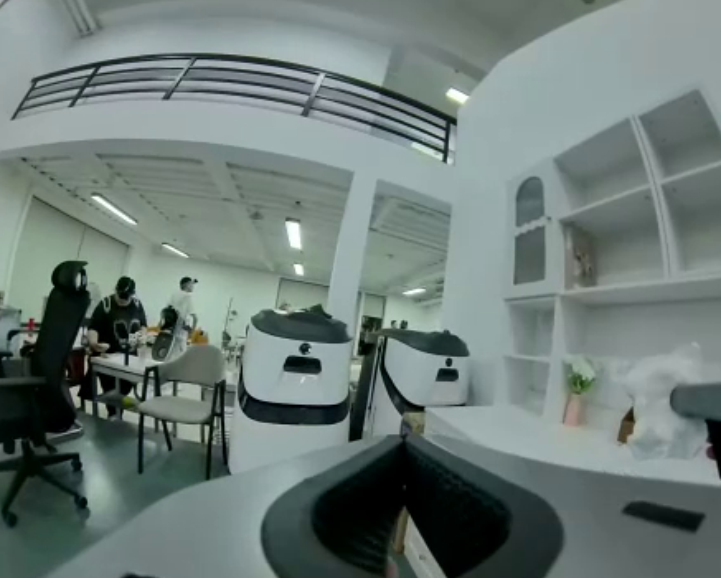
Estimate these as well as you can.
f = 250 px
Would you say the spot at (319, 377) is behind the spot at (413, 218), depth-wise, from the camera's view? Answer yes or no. No
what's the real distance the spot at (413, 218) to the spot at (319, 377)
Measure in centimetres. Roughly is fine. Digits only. 264
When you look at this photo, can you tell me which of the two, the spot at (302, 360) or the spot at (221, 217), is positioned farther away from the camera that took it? spot at (221, 217)
